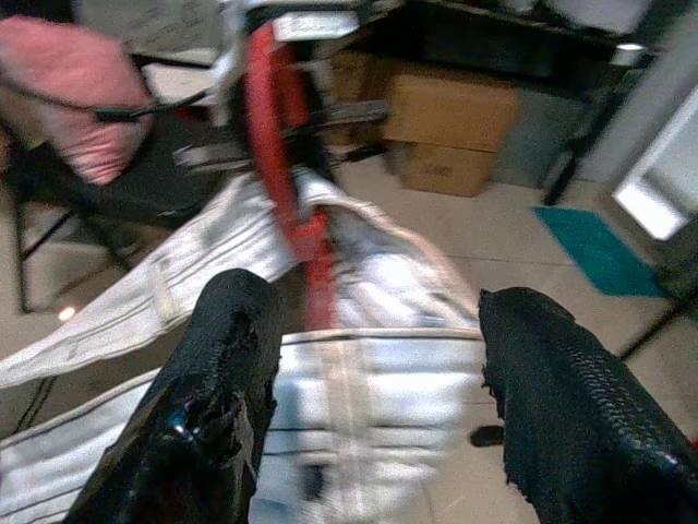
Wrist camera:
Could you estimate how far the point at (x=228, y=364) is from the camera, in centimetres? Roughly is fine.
7 centimetres.
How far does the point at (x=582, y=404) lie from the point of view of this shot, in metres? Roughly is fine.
0.06 metres.
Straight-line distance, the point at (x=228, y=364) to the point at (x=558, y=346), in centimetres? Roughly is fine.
5 centimetres.
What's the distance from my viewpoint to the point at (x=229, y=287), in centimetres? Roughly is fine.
8 centimetres.
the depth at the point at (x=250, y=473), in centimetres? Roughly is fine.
7 centimetres.
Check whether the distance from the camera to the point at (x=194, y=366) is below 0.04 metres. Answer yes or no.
No.
